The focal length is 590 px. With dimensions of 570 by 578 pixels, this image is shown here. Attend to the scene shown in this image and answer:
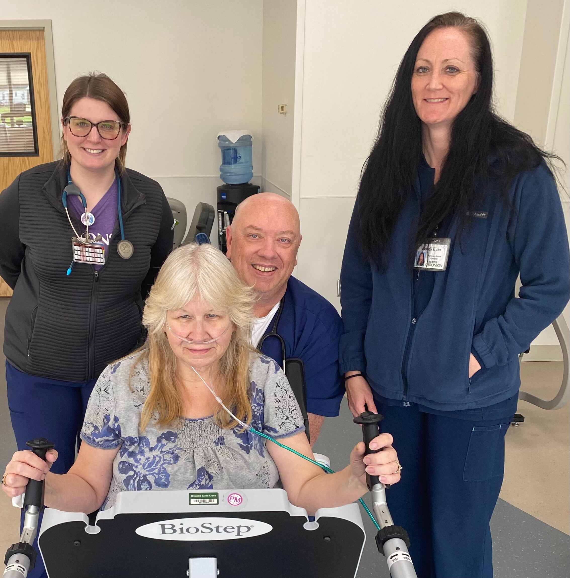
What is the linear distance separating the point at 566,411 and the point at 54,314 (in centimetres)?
311

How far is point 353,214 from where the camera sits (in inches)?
71.2

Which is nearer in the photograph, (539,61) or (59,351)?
(59,351)

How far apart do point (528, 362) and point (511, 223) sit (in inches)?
123

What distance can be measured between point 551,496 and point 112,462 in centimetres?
219

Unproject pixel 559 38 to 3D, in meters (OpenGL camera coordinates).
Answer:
(1.69, 1.54, -3.60)

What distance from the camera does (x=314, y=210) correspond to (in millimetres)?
4047

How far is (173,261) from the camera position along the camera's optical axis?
1.43 metres

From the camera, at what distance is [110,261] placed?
1.82 m

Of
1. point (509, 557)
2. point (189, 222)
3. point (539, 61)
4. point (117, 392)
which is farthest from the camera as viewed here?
point (189, 222)

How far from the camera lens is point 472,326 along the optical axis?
4.98ft

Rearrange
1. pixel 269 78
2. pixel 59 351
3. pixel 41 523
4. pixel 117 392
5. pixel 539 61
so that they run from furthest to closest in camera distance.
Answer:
1. pixel 269 78
2. pixel 539 61
3. pixel 59 351
4. pixel 117 392
5. pixel 41 523

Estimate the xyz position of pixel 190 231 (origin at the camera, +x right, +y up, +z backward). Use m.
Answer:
(-0.55, 0.34, -3.44)

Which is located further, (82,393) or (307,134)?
(307,134)

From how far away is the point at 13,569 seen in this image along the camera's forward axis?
0.85m

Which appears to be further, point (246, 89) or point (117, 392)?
point (246, 89)

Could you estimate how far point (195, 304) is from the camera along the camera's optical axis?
1.40 m

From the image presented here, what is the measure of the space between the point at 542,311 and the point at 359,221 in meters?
0.56

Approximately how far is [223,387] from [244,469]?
0.68 ft

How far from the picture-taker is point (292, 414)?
1.47 m

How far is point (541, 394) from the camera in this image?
12.3ft

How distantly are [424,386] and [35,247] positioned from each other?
3.98ft

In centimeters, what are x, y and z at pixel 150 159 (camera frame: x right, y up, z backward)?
(-129, 124, -562)
